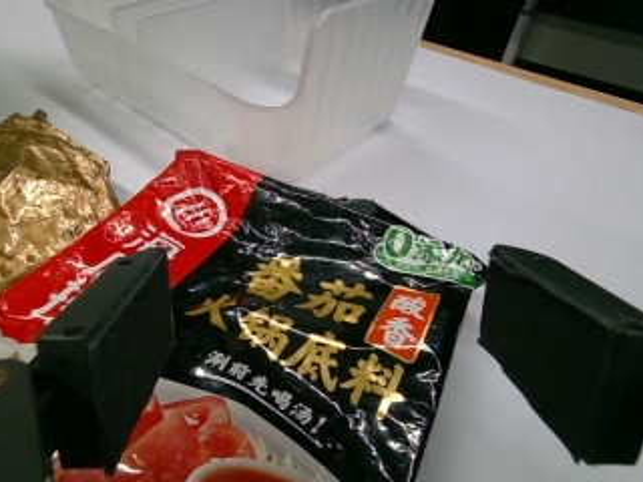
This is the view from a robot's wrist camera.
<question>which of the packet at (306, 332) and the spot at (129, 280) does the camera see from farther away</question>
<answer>The packet at (306, 332)</answer>
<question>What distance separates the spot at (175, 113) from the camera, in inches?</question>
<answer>About 9.7in</answer>
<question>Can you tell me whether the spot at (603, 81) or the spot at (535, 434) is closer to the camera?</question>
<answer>The spot at (535, 434)</answer>
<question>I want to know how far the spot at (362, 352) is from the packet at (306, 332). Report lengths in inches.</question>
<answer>About 0.8in</answer>
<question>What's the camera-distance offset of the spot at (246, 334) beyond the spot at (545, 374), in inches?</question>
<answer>About 2.3in</answer>
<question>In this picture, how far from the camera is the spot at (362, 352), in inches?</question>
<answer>About 5.5in</answer>
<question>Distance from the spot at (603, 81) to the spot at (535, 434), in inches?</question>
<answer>About 68.1in</answer>
